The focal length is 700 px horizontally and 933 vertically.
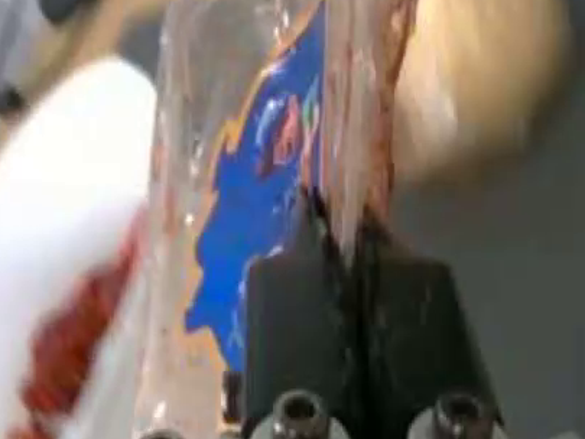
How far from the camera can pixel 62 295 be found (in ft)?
1.488

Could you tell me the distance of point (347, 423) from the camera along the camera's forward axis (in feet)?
0.326

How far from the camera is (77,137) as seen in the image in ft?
1.344

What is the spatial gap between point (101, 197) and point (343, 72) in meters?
0.319

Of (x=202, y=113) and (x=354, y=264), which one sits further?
(x=202, y=113)

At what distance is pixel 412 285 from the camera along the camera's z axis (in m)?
0.117

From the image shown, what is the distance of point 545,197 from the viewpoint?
0.290 metres

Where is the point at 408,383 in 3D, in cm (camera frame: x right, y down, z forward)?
(1.7, 1.8, 10.1)

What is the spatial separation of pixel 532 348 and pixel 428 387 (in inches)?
7.08

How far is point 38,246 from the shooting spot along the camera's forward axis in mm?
443

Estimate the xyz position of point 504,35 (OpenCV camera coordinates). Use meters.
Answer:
(0.084, -0.055, 0.284)

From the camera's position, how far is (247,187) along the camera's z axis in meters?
0.153

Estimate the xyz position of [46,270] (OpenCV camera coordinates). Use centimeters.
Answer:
(-15.7, 2.5, 44.8)

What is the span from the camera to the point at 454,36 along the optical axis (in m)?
0.283

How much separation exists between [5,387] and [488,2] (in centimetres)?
33.5

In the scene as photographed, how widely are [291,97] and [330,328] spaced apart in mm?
50

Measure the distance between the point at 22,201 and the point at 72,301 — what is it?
0.188 ft

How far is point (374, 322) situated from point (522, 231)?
0.196m

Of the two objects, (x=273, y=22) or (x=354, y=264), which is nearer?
(x=354, y=264)

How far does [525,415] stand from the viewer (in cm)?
25.6
